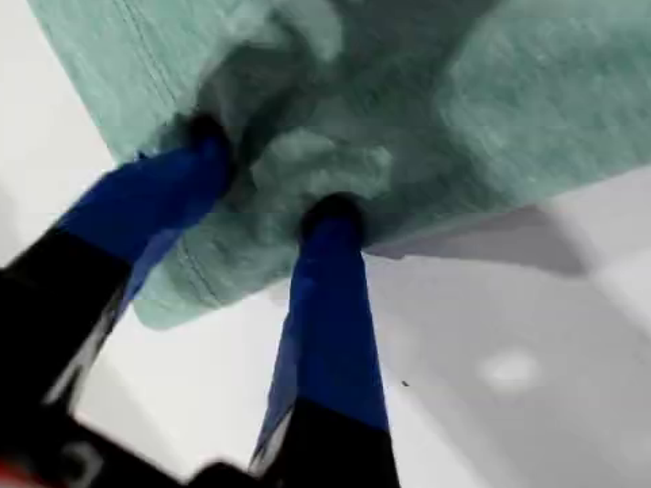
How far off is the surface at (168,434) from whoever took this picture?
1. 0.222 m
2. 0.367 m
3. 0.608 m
1.
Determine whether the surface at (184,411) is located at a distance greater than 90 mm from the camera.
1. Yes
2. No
1.
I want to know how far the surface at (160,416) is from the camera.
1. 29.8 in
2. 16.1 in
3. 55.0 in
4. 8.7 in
4.
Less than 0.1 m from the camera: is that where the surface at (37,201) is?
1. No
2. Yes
1.
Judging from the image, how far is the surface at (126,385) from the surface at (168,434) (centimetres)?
2.2 cm
